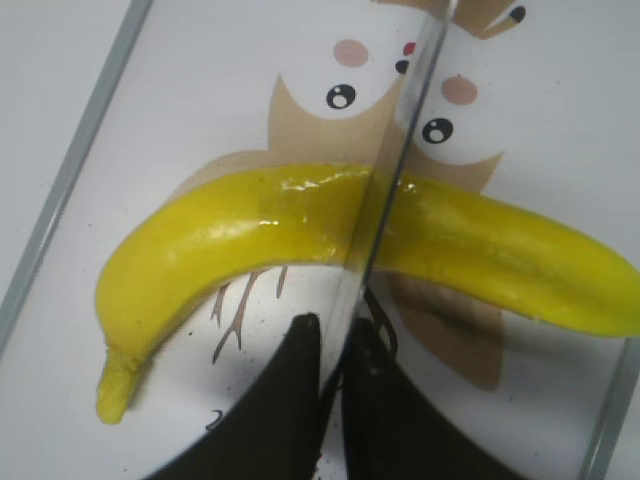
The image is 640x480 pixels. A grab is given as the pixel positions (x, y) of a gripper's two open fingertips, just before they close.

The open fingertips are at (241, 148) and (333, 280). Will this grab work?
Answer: Yes

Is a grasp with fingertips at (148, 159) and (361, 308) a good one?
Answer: Yes

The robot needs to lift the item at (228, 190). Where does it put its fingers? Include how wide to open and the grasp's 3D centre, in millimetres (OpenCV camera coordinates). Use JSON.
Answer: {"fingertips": [[147, 189], [247, 318]], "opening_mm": 54, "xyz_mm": [-41, 9, 162]}

